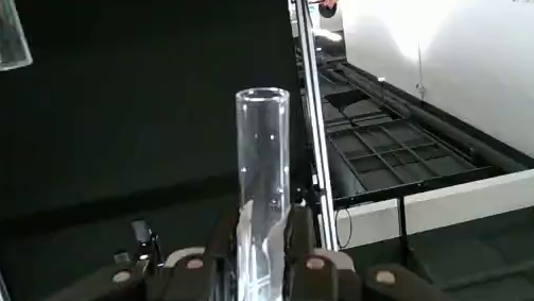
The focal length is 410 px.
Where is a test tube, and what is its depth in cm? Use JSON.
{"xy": [262, 109], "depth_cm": 13.7}
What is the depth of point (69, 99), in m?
1.296
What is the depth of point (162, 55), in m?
1.320
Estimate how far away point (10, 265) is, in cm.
137.5
